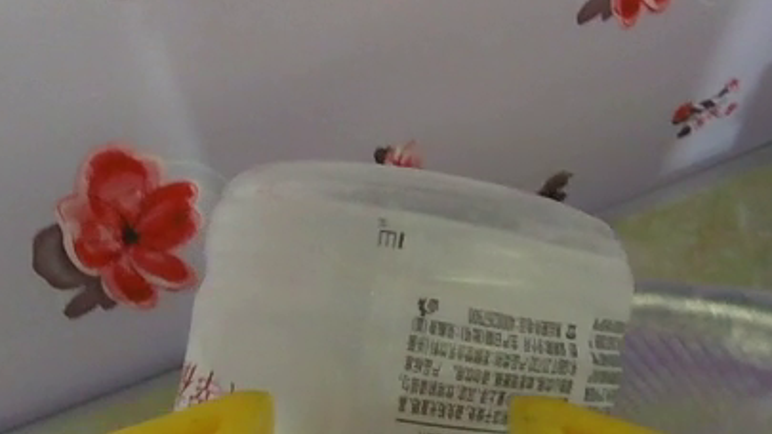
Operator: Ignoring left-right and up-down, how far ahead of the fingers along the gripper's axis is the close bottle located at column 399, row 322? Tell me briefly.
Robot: 1.0 centimeters from the fingertips.
